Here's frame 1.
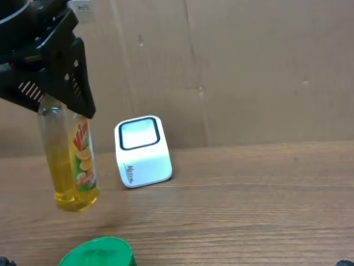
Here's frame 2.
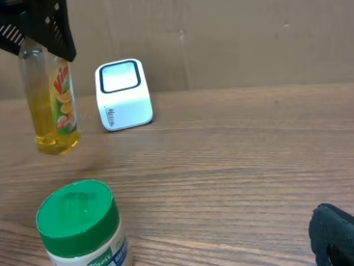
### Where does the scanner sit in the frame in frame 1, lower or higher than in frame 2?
lower

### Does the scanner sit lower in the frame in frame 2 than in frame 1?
no

